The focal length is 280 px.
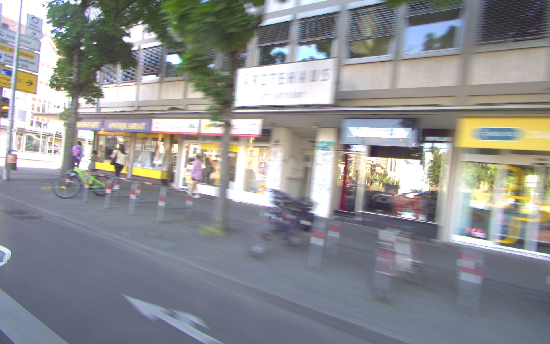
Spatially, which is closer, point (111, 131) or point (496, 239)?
point (496, 239)

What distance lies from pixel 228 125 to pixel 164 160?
33.1 feet

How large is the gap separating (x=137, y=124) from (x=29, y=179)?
4.77m

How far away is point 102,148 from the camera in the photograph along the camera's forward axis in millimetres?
16217

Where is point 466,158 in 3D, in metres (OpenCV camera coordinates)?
(5.17, -0.57, 7.66)

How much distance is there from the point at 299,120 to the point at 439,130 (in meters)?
4.01

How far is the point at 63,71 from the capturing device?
1127cm

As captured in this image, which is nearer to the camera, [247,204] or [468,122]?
[468,122]

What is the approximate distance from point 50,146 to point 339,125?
5955 centimetres

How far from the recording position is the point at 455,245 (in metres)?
7.38

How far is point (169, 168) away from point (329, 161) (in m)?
8.39

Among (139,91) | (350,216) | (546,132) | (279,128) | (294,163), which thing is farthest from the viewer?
(139,91)

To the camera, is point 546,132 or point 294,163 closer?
point 546,132

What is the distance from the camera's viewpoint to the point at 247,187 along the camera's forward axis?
37.9 ft

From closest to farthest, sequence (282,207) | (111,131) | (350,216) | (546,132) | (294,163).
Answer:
(282,207) < (546,132) < (350,216) < (294,163) < (111,131)

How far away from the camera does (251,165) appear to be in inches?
459

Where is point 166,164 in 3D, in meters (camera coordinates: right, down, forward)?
(-5.77, -0.76, 14.84)

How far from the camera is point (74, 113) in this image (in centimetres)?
966

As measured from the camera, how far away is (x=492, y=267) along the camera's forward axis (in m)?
5.66

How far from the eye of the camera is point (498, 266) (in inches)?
230

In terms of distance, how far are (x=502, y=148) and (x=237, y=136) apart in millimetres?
7013

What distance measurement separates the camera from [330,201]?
964 cm

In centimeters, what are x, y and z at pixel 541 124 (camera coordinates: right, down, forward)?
(531, -106, 567)
